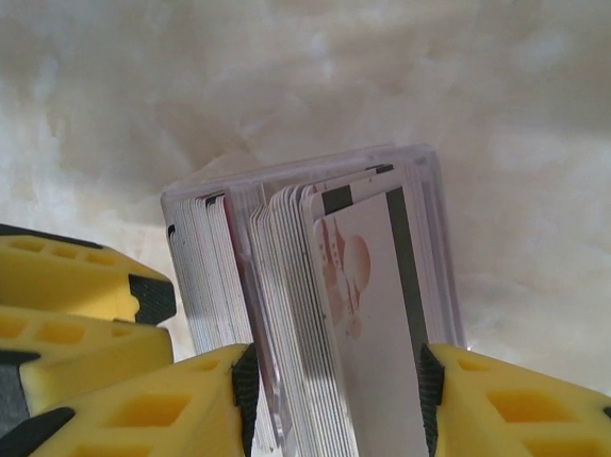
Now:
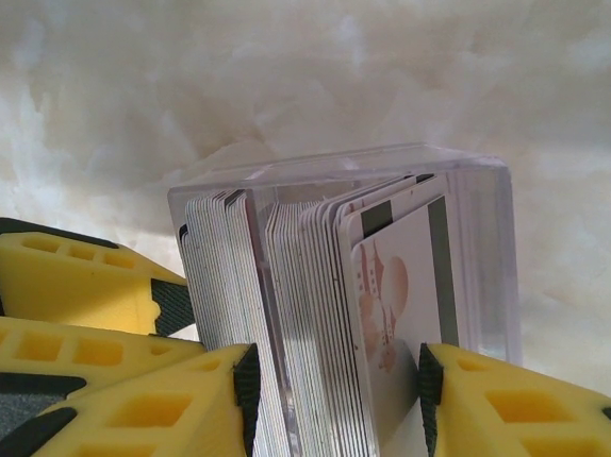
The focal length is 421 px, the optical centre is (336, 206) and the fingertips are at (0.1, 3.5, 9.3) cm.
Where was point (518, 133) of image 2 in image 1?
[476, 129]
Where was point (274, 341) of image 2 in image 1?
[253, 326]
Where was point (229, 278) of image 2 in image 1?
[212, 270]
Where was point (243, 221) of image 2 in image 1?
[222, 216]
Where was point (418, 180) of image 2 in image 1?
[378, 171]
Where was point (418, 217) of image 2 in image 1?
[377, 202]
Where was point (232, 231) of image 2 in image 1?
[213, 226]
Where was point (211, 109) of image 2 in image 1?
[202, 125]
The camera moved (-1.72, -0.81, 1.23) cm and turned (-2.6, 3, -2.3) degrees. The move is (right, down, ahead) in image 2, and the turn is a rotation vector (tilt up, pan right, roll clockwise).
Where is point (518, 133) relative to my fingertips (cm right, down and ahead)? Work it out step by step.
Same point in image 1: (476, 129)
Lens distortion: small
Without the rotation = (476, 129) rotated by (2.6, -3, 2.3) degrees = (456, 116)
Disparity in x = 456 - 518 = -62 px
Pixels from centre = 456 - 336 = 120 px
Depth = (focal length * move right - pixels from centre * move ahead) / disparity = (421 * (-1.72) - 120 * 1.23) / (-62) = (-724.12 - 147.6) / (-62) = -871.72 / (-62) = 14.1 cm
Right of the camera = (x - centre x) * depth / focal length = (518 - 336) * 14.1 / 421 = 6.1 cm
Down from the camera = (y - centre y) * depth / focal length = (133 - 206) * 14.1 / 421 = -2.4 cm
Offset = (right, down, depth) - fingertips = (6.1, -2.4, 14.1) - (0.1, 3.5, 9.3) = (6.0, -5.9, 4.8) cm
Would the fingertips close on that exact spot? no
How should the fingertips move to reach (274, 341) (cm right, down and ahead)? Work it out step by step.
Same point in image 1: (253, 326)
Lens distortion: small
Without the rotation = (253, 326) rotated by (2.6, -3, 2.3) degrees = (227, 303)
Disparity in x = 227 - 274 = -47 px
Pixels from centre = 227 - 336 = -109 px
Depth = (focal length * move right - pixels from centre * move ahead) / disparity = (421 * (-1.72) - (-109) * 1.23) / (-47) = (-724.12 - (-134.07)) / (-47) = -590.05 / (-47) = 12.6 cm
Right of the camera = (x - centre x) * depth / focal length = (274 - 336) * 12.6 / 421 = -1.9 cm
Down from the camera = (y - centre y) * depth / focal length = (341 - 206) * 12.6 / 421 = 4.0 cm
Offset = (right, down, depth) - fingertips = (-1.9, 4.0, 12.6) - (0.1, 3.5, 9.3) = (-2.0, 0.5, 3.3) cm
Would the fingertips close on that exact spot? no
